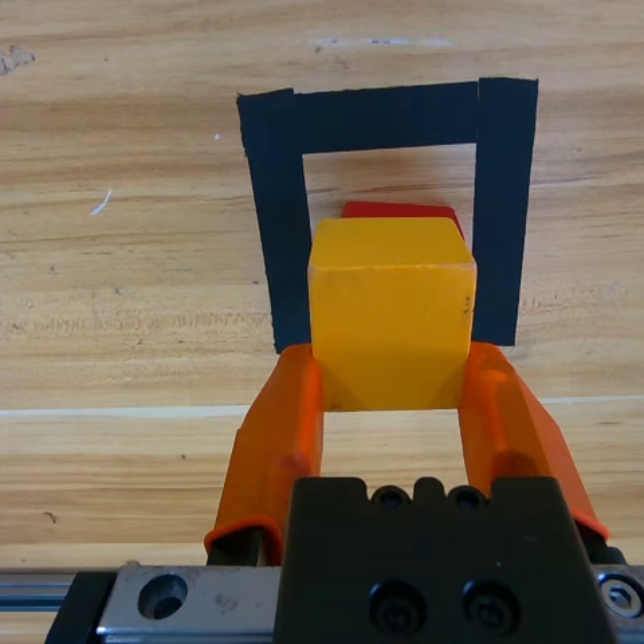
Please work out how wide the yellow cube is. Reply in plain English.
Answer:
1.5 in, roughly.
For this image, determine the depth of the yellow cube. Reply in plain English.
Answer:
5.1 in, roughly.
